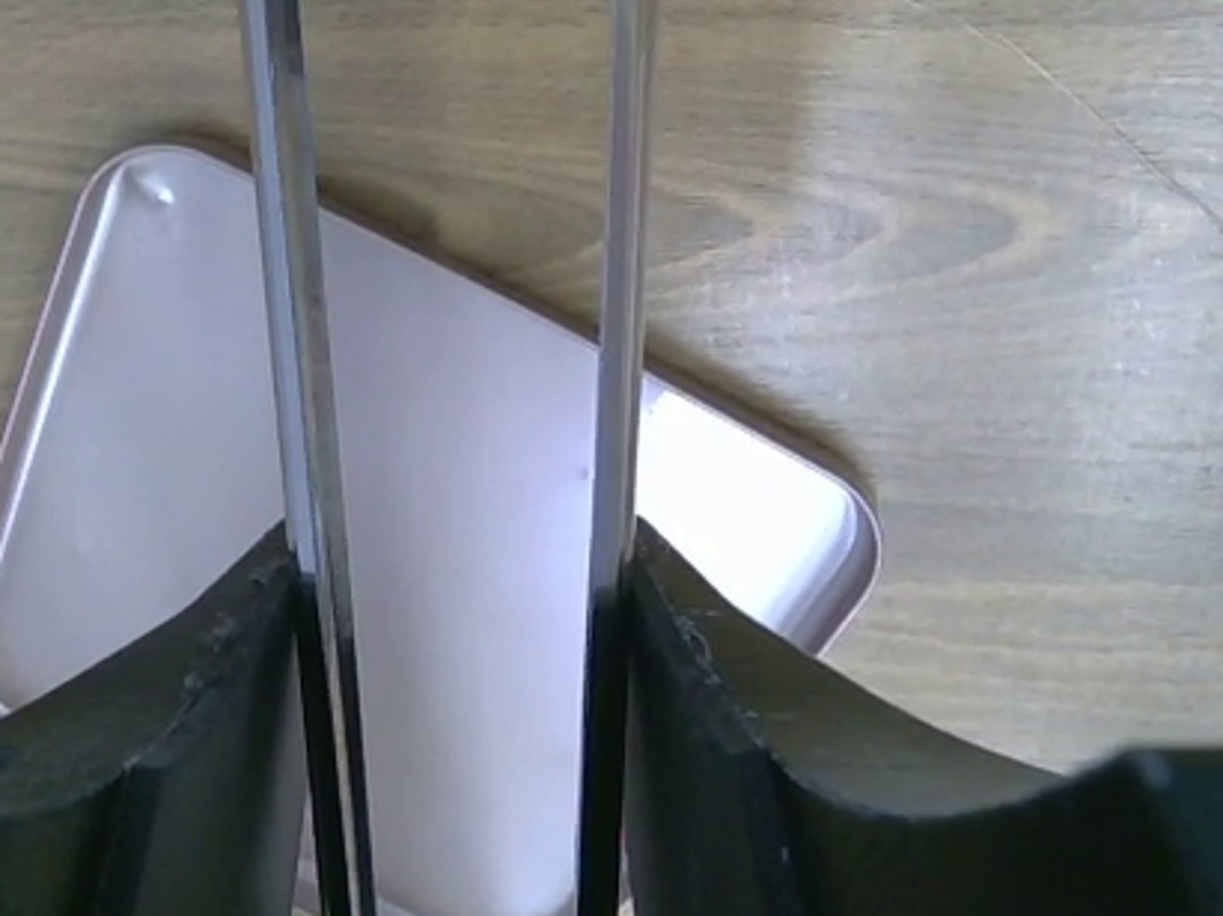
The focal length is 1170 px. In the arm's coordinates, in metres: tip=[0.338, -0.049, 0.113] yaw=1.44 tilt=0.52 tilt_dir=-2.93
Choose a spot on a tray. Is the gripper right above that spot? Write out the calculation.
Tray: pixel (141, 471)
Spot straight below the gripper: (564, 298)
Offset right in the picture: about -0.102 m
Offset up in the picture: about -0.050 m
Picture right, in the arm's axes = (cos(yaw), sin(yaw)) = (cos(1.44), sin(1.44)) = (0.130, 0.991)
Picture up, in the arm's axes = (-sin(yaw), cos(yaw)) = (-0.991, 0.130)
Move = offset right * picture right + offset up * picture up = -0.102 * (0.130, 0.991) + (-0.050) * (-0.991, 0.130) = (0.036, -0.108) m
Goal = tip + move = (0.338, -0.049) + (0.036, -0.108) = (0.374, -0.157) m
Distance to move = sqrt(0.036^2 + (-0.108)^2) = 0.114 m
Lined up (within 0.02 m)? 0.114 >= 0.02, so no
